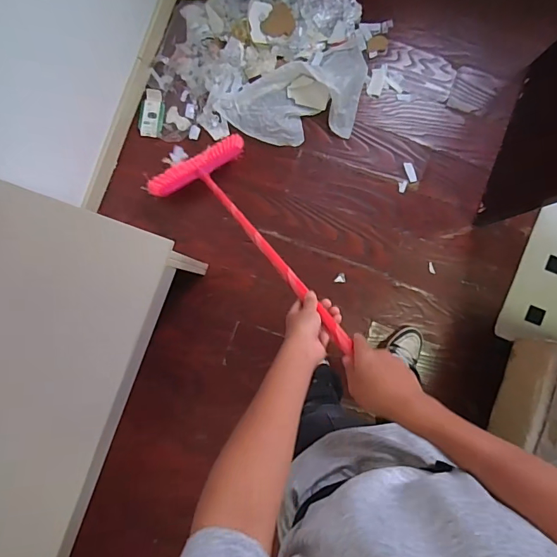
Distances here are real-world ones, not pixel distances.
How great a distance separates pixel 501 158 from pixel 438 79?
332 millimetres

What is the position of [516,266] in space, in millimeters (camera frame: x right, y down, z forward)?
(761, -37, 1340)

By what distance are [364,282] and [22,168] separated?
100.3 cm

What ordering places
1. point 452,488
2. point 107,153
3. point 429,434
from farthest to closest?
point 107,153 → point 429,434 → point 452,488

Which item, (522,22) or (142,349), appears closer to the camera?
(142,349)

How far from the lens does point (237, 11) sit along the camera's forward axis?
135.8 cm

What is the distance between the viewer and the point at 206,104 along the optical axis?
1.363 metres

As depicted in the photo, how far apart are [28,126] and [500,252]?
1.401 meters

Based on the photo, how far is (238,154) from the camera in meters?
1.335

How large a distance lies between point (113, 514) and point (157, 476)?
0.164 m

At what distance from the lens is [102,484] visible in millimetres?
1306

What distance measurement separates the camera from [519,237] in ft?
4.390

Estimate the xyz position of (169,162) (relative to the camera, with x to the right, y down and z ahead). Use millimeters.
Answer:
(-354, -379, 1364)

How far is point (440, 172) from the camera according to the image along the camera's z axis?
1331 millimetres

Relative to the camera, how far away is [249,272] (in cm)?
134.4

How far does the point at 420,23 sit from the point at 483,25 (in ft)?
0.680

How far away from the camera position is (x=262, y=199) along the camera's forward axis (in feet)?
4.371

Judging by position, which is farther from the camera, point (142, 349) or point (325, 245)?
point (325, 245)

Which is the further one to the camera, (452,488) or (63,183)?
(63,183)

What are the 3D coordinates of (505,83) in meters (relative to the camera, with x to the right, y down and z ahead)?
(0.758, -0.652, 1.398)

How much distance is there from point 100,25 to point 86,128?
0.296 m

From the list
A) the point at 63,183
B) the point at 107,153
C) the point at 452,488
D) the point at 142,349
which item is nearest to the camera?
the point at 452,488

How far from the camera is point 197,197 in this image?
1.300m
